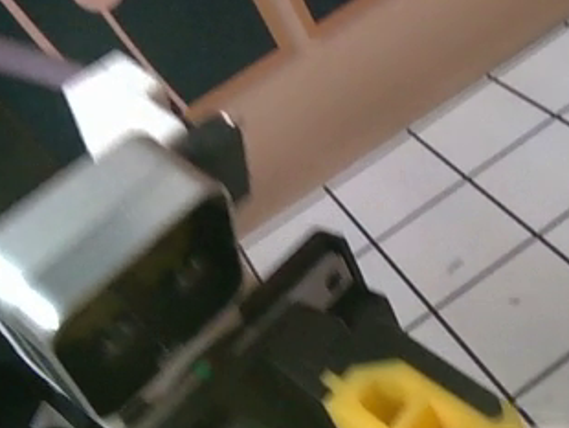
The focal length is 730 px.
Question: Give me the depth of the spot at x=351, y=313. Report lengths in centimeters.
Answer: That's 20.1 centimeters.

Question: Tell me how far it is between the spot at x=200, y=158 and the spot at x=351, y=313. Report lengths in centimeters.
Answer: Around 7.4 centimeters.

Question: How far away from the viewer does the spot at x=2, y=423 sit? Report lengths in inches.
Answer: Its depth is about 10.8 inches.

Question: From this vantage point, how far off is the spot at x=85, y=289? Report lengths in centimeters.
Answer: The spot at x=85, y=289 sits about 12.0 centimeters away.

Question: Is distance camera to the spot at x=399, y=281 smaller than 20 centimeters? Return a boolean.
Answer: false

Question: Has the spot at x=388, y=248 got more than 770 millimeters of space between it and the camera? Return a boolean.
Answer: false

